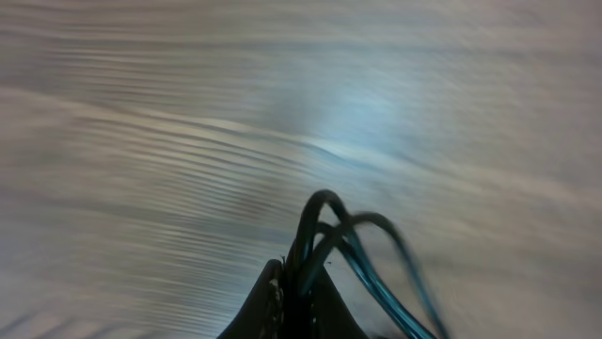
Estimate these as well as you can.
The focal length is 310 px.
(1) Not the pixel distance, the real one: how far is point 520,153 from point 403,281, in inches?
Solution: 5.2 inches
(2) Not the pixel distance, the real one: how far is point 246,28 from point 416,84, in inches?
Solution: 5.2 inches
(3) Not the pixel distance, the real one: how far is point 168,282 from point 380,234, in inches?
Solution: 6.5 inches
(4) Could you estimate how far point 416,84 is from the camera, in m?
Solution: 0.229 metres
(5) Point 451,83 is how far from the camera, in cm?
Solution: 23.0 centimetres
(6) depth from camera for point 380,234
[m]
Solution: 0.232 metres
